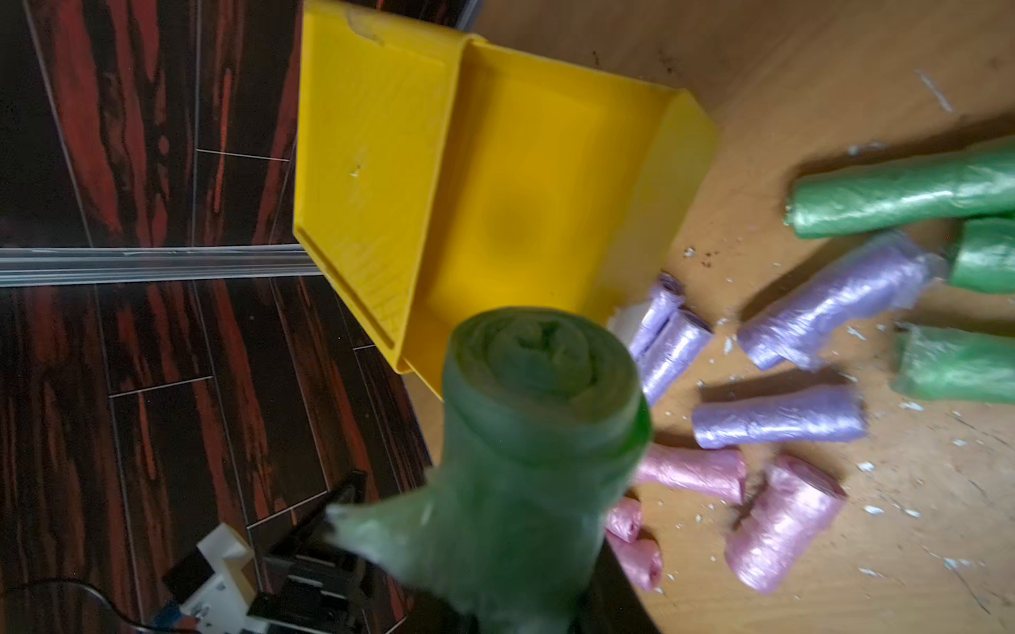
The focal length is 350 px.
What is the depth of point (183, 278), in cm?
58.8
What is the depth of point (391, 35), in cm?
19.5
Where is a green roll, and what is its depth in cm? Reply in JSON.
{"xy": [858, 199], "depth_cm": 21.7}
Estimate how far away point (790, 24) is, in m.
0.25
